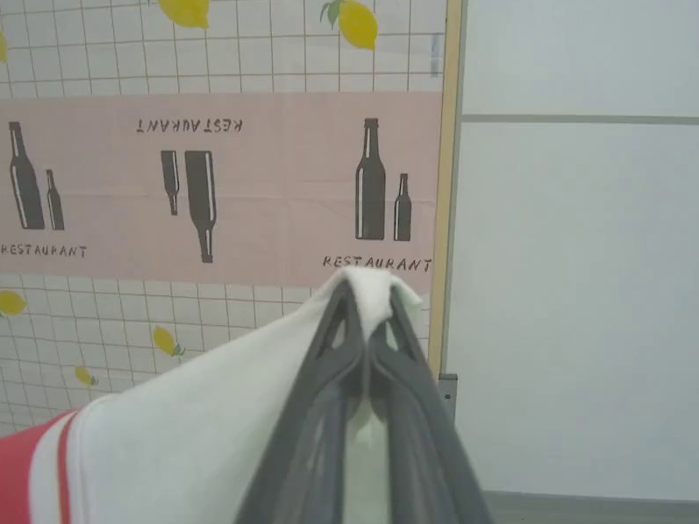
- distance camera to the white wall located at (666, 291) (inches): 29
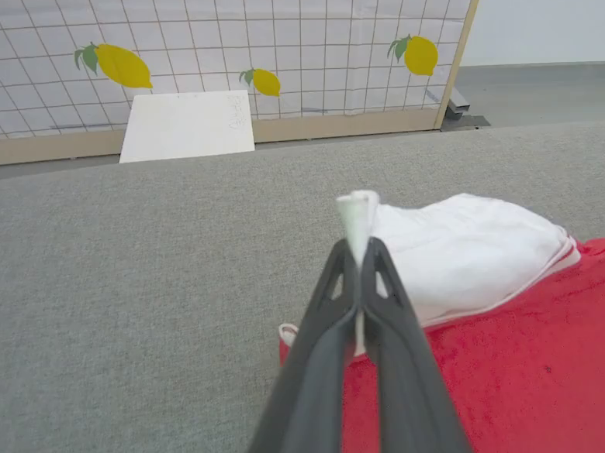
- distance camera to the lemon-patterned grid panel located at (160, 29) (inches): 25
